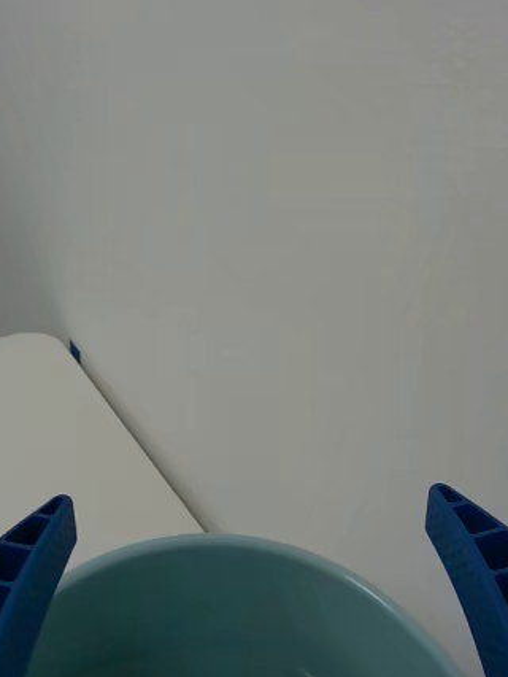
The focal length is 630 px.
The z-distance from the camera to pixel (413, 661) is 0.210m.
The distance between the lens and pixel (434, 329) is 0.301m.
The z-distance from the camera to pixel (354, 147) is 0.314m.
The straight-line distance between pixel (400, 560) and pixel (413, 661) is 0.148m.
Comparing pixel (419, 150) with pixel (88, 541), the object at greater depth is pixel (88, 541).
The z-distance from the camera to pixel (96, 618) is 0.224m.
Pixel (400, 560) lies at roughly 0.354m from the camera.
